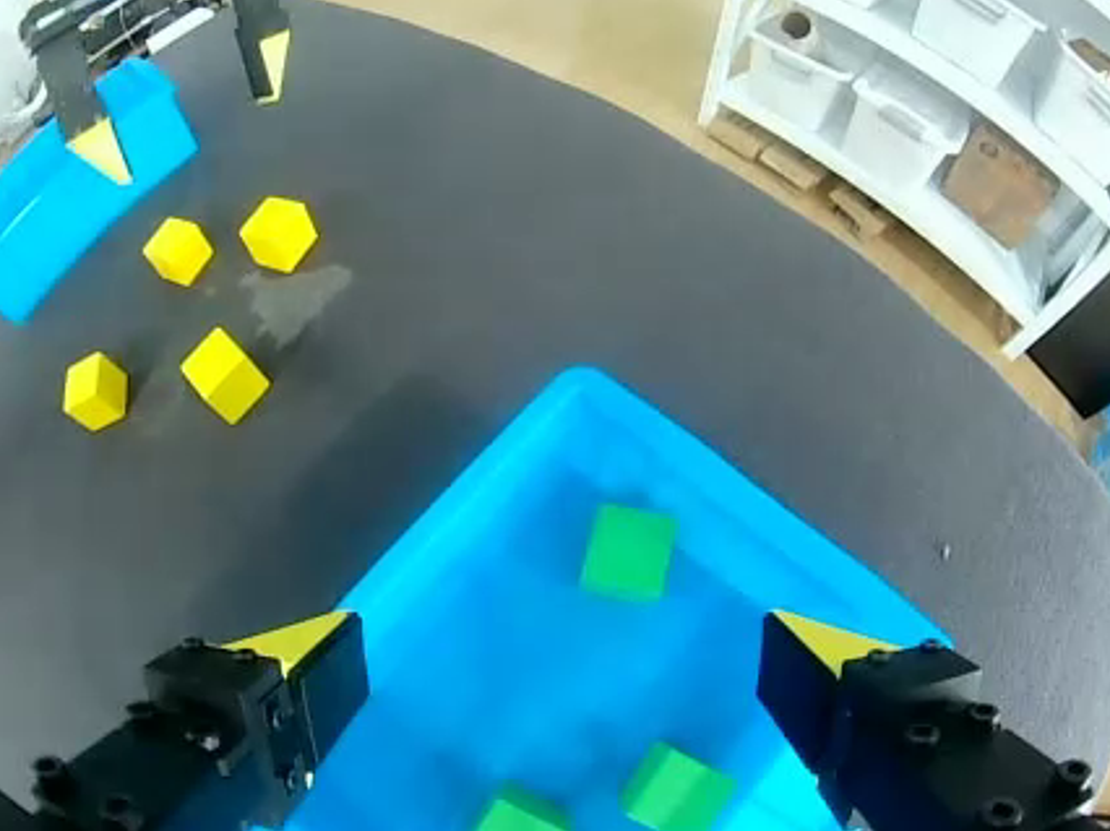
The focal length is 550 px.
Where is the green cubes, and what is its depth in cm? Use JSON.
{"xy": [624, 550], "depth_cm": 19.6}
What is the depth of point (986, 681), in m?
0.201
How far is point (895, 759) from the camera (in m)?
0.056
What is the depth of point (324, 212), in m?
0.299
